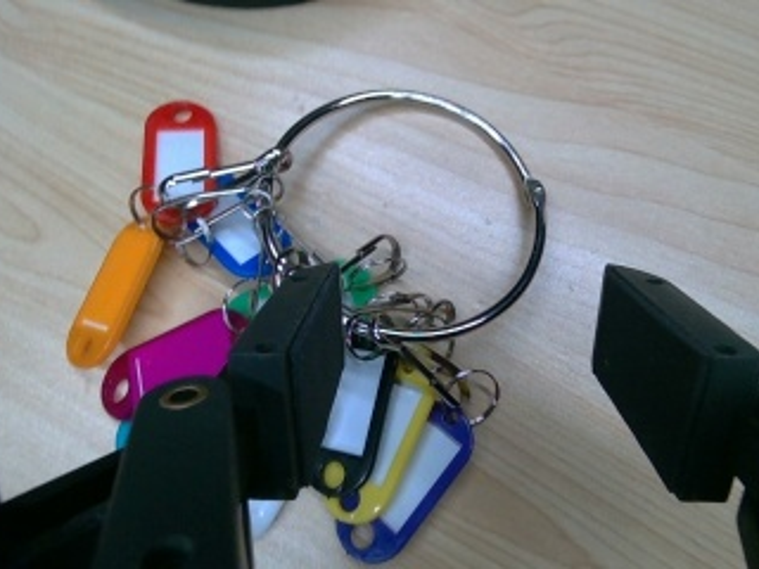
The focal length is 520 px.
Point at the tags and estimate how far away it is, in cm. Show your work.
Position in the image: (164, 356)
Edge pixels: (102, 399), (230, 332)
Span in pixels = sqrt((230 - 102)**2 + (399 - 332)**2) = 144 px
Actual span ~ 4.2 cm
Distance from the camera = focal length * actual span / span in pixels = 520 * 4.2 / 144 = 15.2 cm
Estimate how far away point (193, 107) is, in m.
0.17
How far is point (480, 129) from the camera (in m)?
0.17
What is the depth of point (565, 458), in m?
0.15
